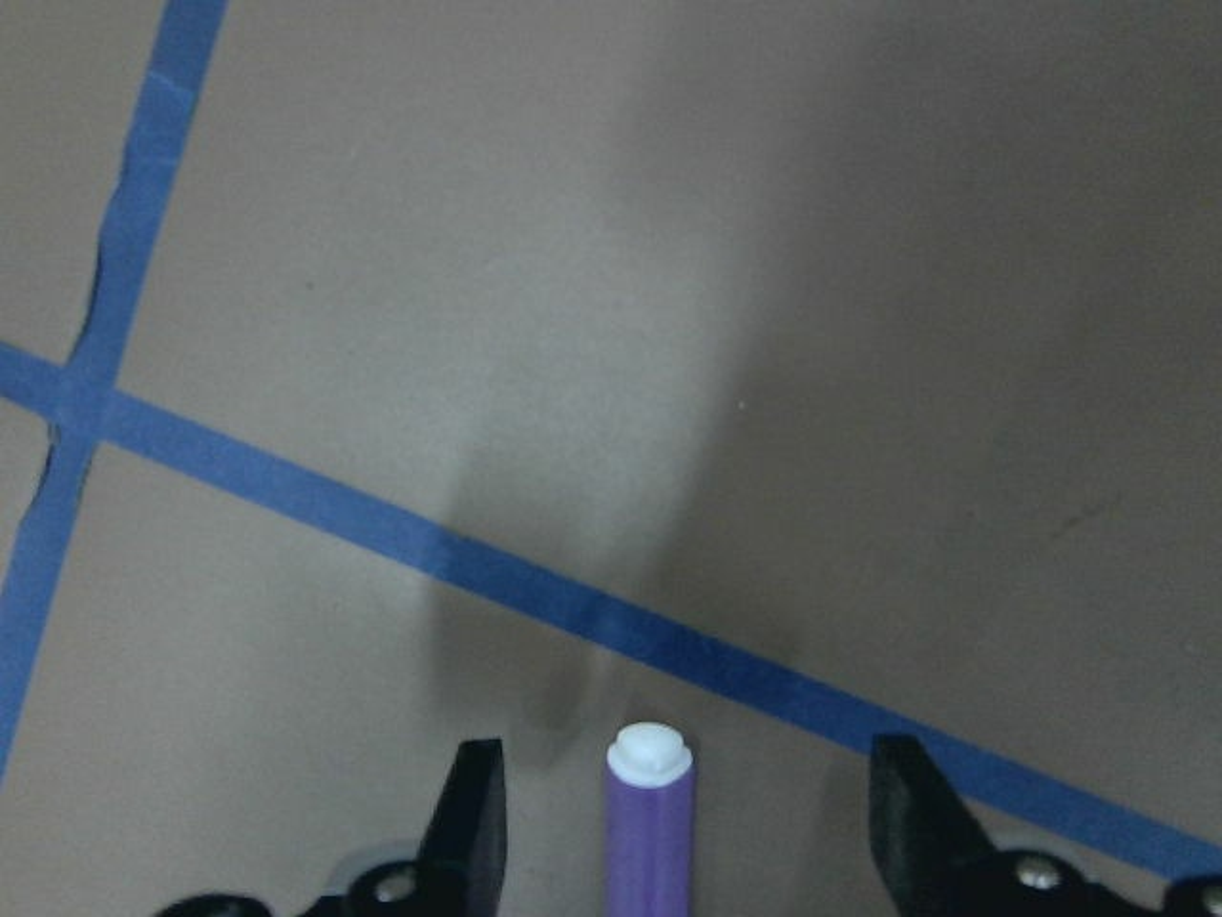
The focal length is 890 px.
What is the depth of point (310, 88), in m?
0.148
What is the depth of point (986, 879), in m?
0.112
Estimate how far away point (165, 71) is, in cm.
14.9
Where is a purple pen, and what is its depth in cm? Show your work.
Pixel: (652, 774)
Endpoints: (608, 819), (692, 819)
Size in pixels = 692 - 608 = 84 px
Real size ≈ 1.5 cm
Depth = focal length * real size / size in pixels = 890 * 1.5 / 84 = 15.9 cm
